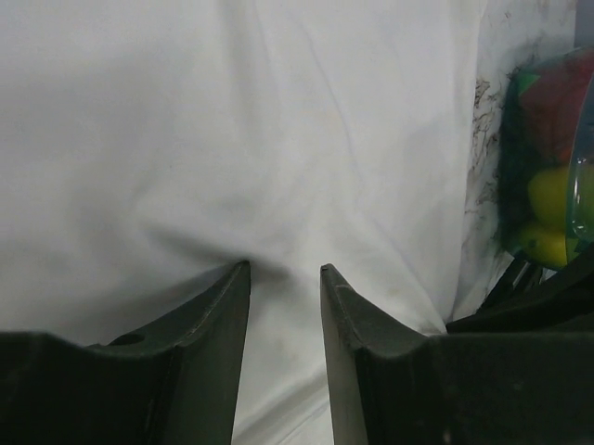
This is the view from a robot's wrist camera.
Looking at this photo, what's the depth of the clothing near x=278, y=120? 15.4 centimetres
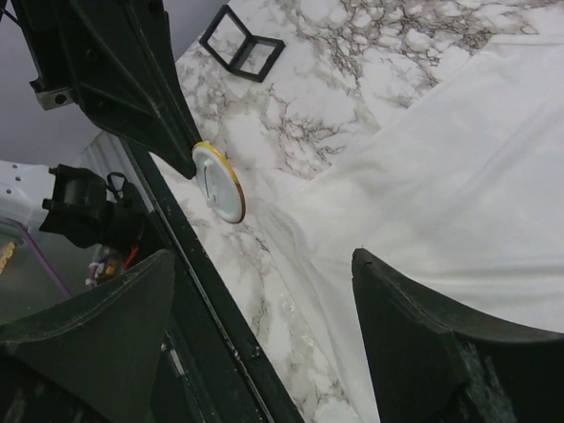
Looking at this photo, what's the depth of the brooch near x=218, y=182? 17.8 centimetres
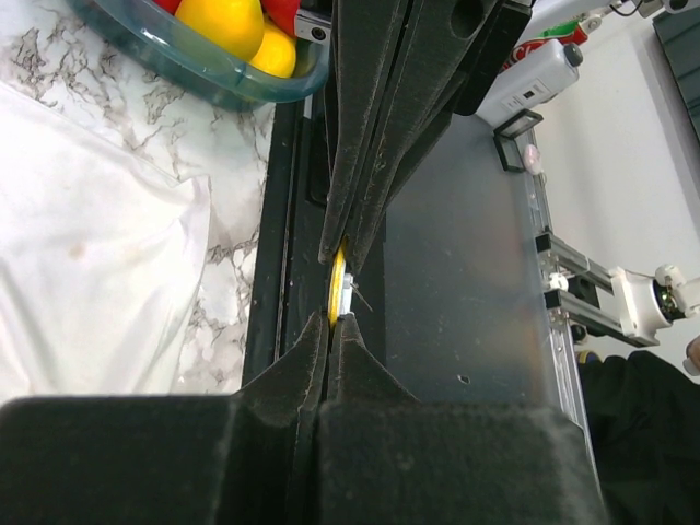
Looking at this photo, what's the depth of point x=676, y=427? 89.2 centimetres
